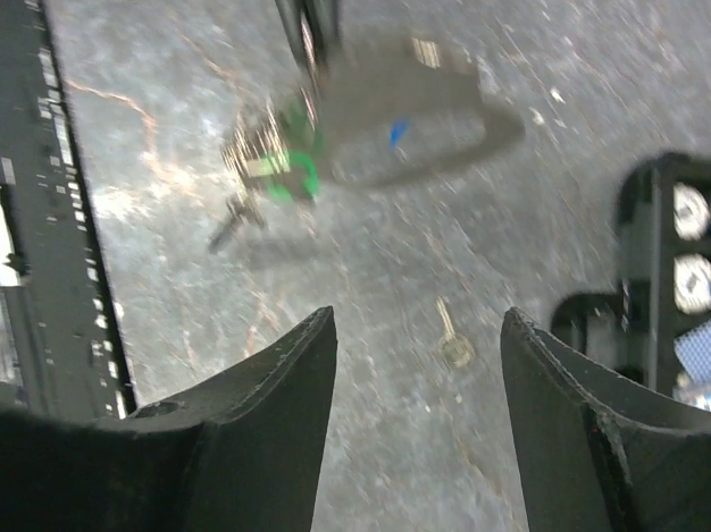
Input: Going by the picture, should the poker chip case @ (x=661, y=237) be shifted left or right to make it more off-centre?
Output: right
Input: If the image is split into two equal columns numbered 0 and 1 from the right, which holds the poker chip case @ (x=661, y=237), column 0 or column 1?
Output: column 0
